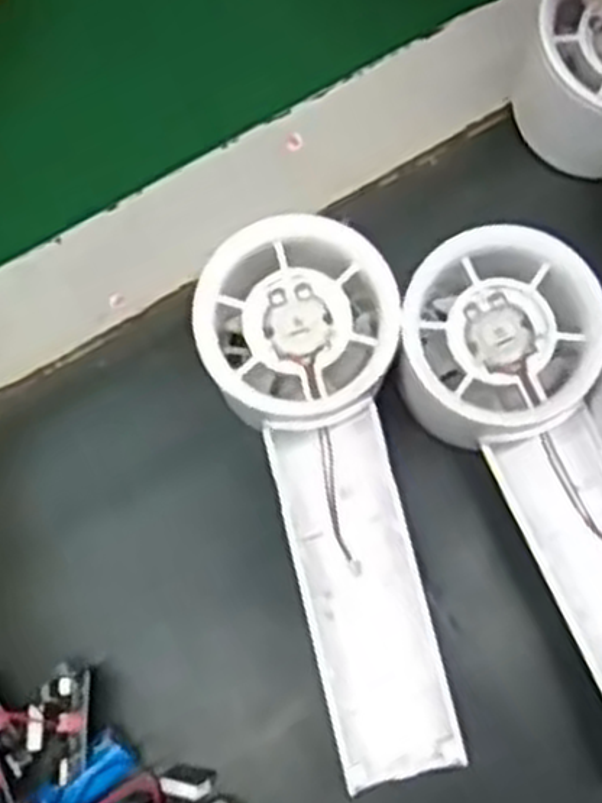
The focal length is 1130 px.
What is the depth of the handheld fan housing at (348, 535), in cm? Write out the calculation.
Edges: (273, 215), (426, 774)
Actual size ≈ 16.9 cm
Apparent size = √((426 − 273)² + (774 − 215)²) = 580 px
Depth = focal length × actual size ÷ apparent size = 1130 × 16.9 ÷ 580 = 32.9 cm
